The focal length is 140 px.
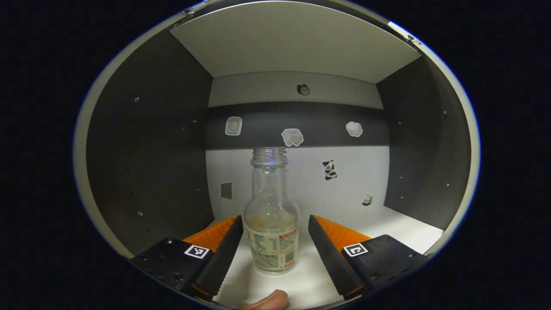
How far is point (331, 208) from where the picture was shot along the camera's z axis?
0.291 m

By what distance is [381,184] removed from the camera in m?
0.290

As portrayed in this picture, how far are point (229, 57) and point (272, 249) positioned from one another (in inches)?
15.17

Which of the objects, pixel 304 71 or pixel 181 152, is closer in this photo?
pixel 181 152

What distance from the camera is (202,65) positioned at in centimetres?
21.9

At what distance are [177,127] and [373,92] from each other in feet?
1.622

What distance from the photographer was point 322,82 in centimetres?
29.0

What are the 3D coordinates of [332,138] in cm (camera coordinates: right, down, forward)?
(12.9, -4.6, 28.8)

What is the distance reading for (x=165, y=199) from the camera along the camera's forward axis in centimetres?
14.6

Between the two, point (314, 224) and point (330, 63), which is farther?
point (330, 63)

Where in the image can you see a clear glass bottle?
(270, 215)

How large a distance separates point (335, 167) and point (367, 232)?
0.285 m

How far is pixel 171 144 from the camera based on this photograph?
0.173 m

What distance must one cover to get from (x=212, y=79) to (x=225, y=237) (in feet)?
1.277

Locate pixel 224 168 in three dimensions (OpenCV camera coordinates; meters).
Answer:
(-0.110, 0.029, 0.287)

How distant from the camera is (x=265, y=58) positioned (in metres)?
0.234

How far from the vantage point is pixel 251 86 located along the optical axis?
0.947 ft

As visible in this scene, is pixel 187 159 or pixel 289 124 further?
pixel 289 124
